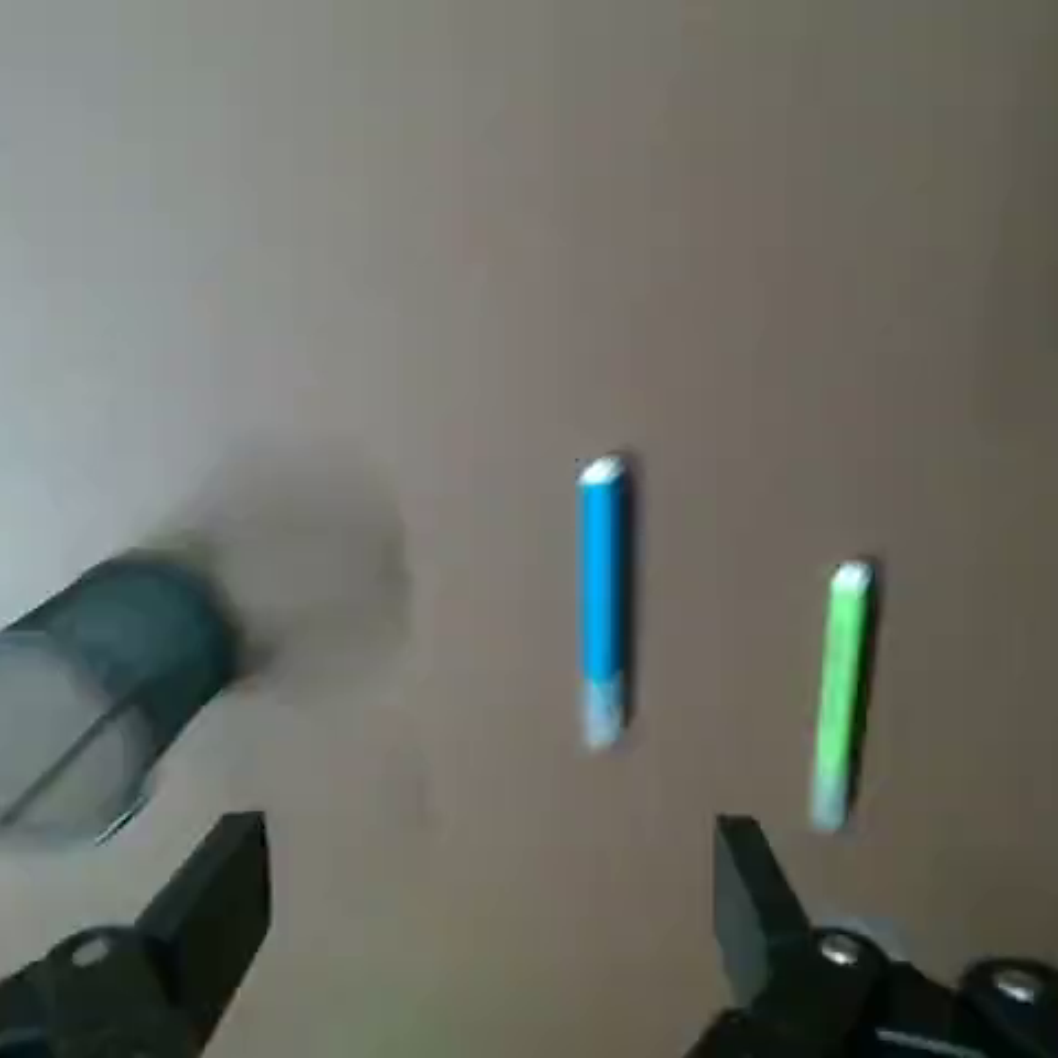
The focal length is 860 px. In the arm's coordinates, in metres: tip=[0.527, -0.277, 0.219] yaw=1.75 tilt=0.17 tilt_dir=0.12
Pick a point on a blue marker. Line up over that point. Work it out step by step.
Blue marker: pixel (607, 474)
Where the gripper would land: (529, 517)
Gap right in the picture ≈ 0.032 m
Gap up in the picture ≈ 0.020 m
Picture right, in the arm's axes = (cos(yaw), sin(yaw)) = (cos(1.75), sin(1.75)) = (-0.178, 0.984)
Picture up, in the arm's axes = (-sin(yaw), cos(yaw)) = (-0.984, -0.178)
Move = gap right × picture right + gap up × picture up = 0.032 × (-0.178, 0.984) + 0.020 × (-0.984, -0.178) = (-0.025, 0.028) m
Goal = tip + move = (0.527, -0.277) + (-0.025, 0.028) = (0.502, -0.249) m
Length of the move = √((-0.025)² + 0.028²) = 0.038 m
Lined up before the move (within 0.02 m)? 0.038 ≥ 0.02, so no
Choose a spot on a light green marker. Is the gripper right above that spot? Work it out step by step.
Light green marker: pixel (851, 585)
Where the gripper would land: (529, 517)
Gap right in the picture ≈ 0.138 m
Gap up in the picture ≈ -0.029 m
Picture right, in the arm's axes = (cos(yaw), sin(yaw)) = (cos(1.75), sin(1.75)) = (-0.178, 0.984)
Picture up, in the arm's axes = (-sin(yaw), cos(yaw)) = (-0.984, -0.178)
Move = gap right × picture right + gap up × picture up = 0.138 × (-0.178, 0.984) + (-0.029) × (-0.984, -0.178) = (0.004, 0.141) m
Goal = tip + move = (0.527, -0.277) + (0.004, 0.141) = (0.531, -0.136) m
Length of the move = √(0.004² + 0.141²) = 0.141 m
Lined up (within 0.02 m)? 0.141 ≥ 0.02, so no
